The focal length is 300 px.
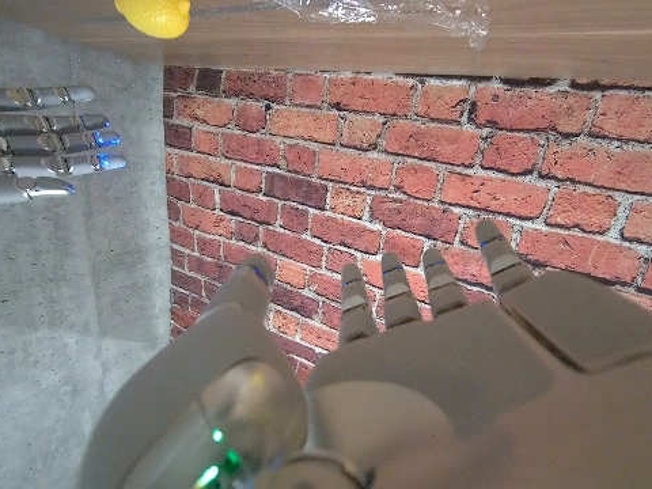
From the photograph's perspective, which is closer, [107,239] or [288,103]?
[288,103]

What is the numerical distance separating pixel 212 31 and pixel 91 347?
89.4cm

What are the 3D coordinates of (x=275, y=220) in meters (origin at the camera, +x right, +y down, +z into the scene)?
(-0.126, -0.055, 0.791)

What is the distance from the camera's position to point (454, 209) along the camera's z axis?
57.2cm

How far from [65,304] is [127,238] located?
217 millimetres

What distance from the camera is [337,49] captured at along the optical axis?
516mm

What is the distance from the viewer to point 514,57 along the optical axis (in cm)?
41.1

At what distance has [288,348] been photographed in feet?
2.85

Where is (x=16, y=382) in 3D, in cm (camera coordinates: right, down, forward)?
(-76.6, 31.8, 83.3)

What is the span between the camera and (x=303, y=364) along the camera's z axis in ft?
2.81

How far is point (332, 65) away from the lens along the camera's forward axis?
1.991 ft

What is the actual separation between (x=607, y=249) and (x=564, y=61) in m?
0.29

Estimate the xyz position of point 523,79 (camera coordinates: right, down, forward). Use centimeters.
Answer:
(33.5, -25.6, 48.4)

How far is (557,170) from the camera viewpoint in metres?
0.48

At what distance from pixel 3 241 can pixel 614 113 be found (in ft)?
4.04

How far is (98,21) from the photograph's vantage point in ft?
1.95

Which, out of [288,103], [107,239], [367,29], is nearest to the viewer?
[367,29]

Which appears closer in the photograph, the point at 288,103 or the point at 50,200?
the point at 288,103

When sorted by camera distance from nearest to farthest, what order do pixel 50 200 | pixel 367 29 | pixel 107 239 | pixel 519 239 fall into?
pixel 367 29, pixel 519 239, pixel 50 200, pixel 107 239

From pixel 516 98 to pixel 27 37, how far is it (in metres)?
1.01

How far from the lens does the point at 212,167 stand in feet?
2.81

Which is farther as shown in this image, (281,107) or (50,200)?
(50,200)

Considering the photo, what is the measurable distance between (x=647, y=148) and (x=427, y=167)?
1.101 feet
